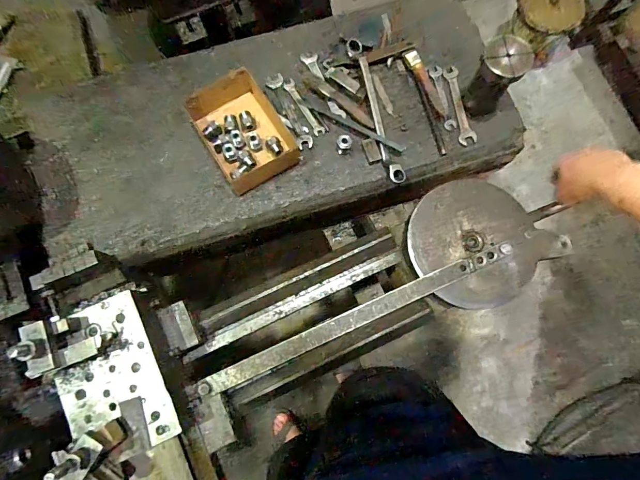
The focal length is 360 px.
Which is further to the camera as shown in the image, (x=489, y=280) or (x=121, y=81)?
(x=121, y=81)

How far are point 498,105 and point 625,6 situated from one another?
53.28 inches

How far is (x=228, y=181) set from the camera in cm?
56.9

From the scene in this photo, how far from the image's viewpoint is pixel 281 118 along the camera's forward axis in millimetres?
591

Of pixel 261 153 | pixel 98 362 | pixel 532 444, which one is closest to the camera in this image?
pixel 98 362

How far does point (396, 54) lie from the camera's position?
0.623m

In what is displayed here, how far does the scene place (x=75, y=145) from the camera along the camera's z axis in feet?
1.950

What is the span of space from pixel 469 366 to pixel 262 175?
3.839ft

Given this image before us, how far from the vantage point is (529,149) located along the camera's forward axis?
1.456 m

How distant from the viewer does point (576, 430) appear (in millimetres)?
1217

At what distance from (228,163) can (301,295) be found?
0.235 m

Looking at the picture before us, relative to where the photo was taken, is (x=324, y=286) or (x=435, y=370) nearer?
(x=324, y=286)

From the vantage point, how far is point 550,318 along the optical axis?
53.00 inches

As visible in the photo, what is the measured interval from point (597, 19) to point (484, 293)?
164.7 centimetres

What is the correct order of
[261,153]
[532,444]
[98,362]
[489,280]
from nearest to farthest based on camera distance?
[98,362] < [489,280] < [261,153] < [532,444]

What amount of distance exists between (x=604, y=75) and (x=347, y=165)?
5.450 ft

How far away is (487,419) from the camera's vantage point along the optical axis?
129.9 centimetres

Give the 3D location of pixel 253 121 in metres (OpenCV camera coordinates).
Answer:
(-0.107, -0.191, 0.582)

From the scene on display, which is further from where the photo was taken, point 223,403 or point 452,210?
point 452,210

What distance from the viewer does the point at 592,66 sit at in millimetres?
1588

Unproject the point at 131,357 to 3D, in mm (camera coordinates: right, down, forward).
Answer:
(-224, 139, 428)

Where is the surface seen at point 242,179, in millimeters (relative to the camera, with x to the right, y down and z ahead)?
(-117, -91, 547)

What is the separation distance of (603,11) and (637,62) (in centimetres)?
25.0
